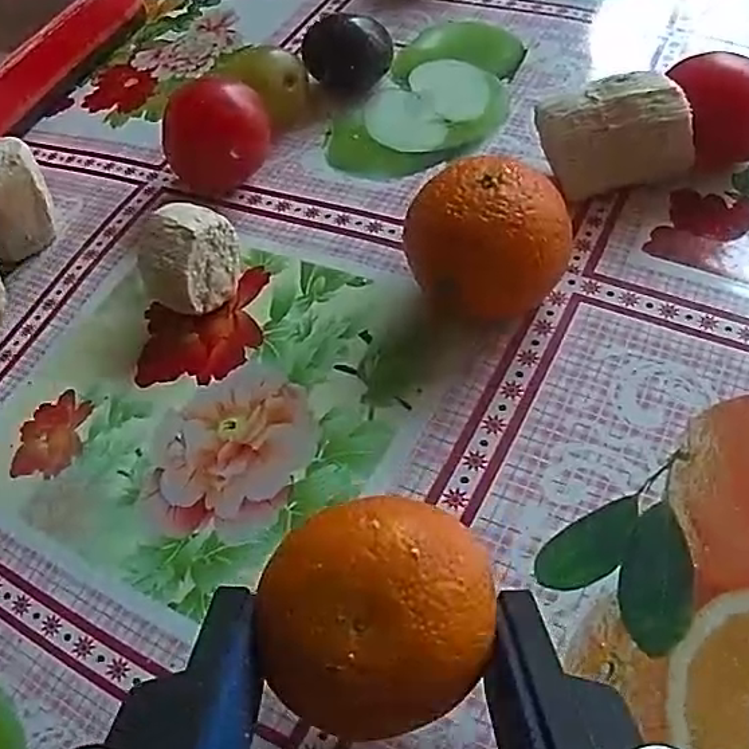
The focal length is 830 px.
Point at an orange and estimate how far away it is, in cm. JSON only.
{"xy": [376, 615], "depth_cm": 10.2}
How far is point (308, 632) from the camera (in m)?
0.10
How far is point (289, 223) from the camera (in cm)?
21.4
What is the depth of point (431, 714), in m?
0.11
